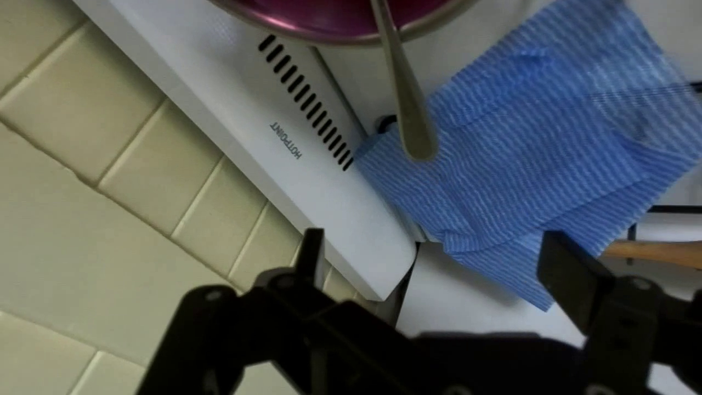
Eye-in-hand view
Need the camera-distance difference: the point at (452, 79) minus the point at (684, 320).
[A] 8 centimetres
[B] 13 centimetres
[C] 5 centimetres
[D] 22 centimetres
[D] 22 centimetres
Find the distance between the point at (631, 35) and the camera.
[A] 26 centimetres
[B] 13 centimetres
[A] 26 centimetres
So how far away from us is the point at (124, 77) in this picture?
[A] 19 centimetres
[B] 33 centimetres
[C] 103 centimetres
[D] 58 centimetres
[B] 33 centimetres
Distance from the point at (452, 79) to the point at (108, 95)?
[A] 110 centimetres
[B] 55 centimetres
[C] 28 centimetres
[C] 28 centimetres
I want to know how far the point at (9, 190) is from the camera.
[A] 50 centimetres
[B] 8 centimetres
[C] 15 centimetres
[D] 27 centimetres
[D] 27 centimetres
Depth reading at the point at (639, 171)?
[A] 30 centimetres
[B] 45 centimetres
[A] 30 centimetres
Could you estimate how far the point at (108, 95) is from the camera?
[A] 32 centimetres
[B] 8 centimetres
[C] 16 centimetres
[A] 32 centimetres
